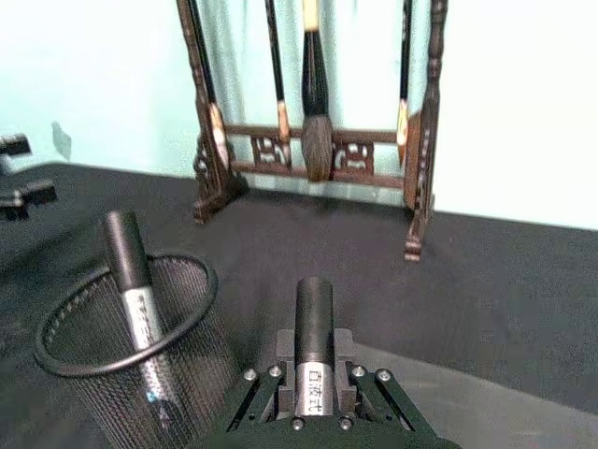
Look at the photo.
(1) In the actual world, the marker @ (314, 324) is how far from point (506, 156)? [inches]
Solution: 11.8
(2) Tell me the distance from the camera to the marker @ (314, 324). [inches]
Solution: 6.0
(3) Camera-to-point (115, 111) range? [inches]
Solution: 23.2
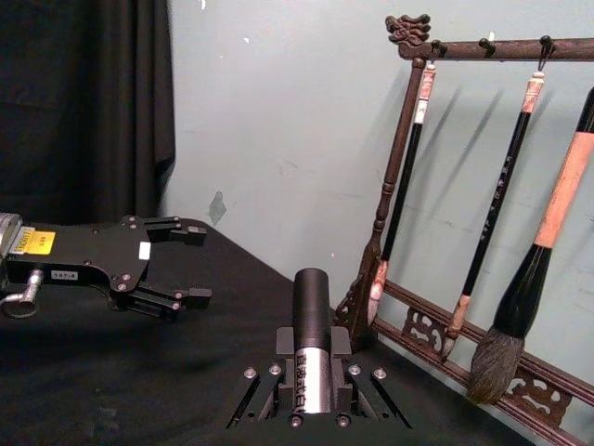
(4) In the actual world, point (318, 366) is how far from point (576, 360)? [inches]
Solution: 11.6
(5) Tell me the distance from the camera to the marker @ (313, 344). [inches]
Solution: 5.9
(6) Camera-to-point (163, 106) range? [inches]
Solution: 34.5
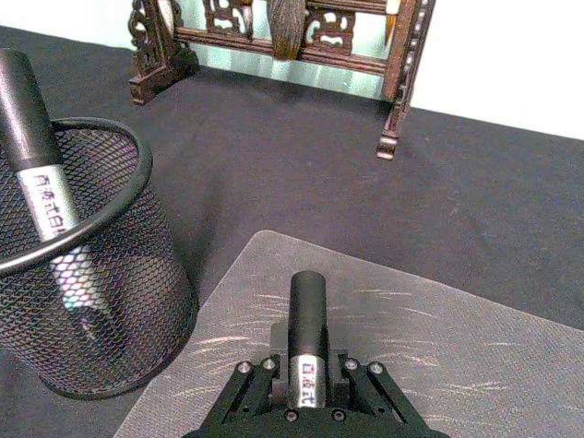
(7) In the actual world, point (502, 273) is how far from point (258, 31)? [inches]
Solution: 11.3
(8) Tell me the distance from the camera to point (269, 160). [inches]
Solution: 11.7
(9) Camera-to-point (502, 131) range? [inches]
Solution: 13.1
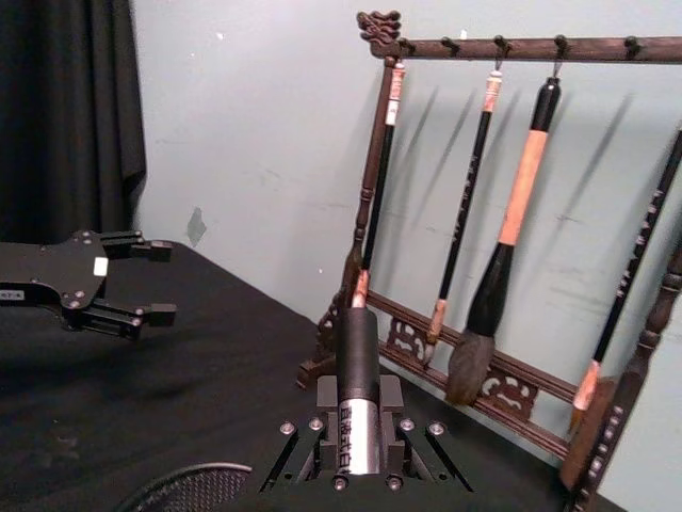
(10) In the actual world, the marker @ (359, 353) is how far from point (281, 189)? [inches]
Solution: 18.2
(11) Tell me the distance from the camera to the marker @ (359, 353). [inches]
Solution: 6.3
(12) Camera-to-point (485, 181) range? [inches]
Solution: 15.3
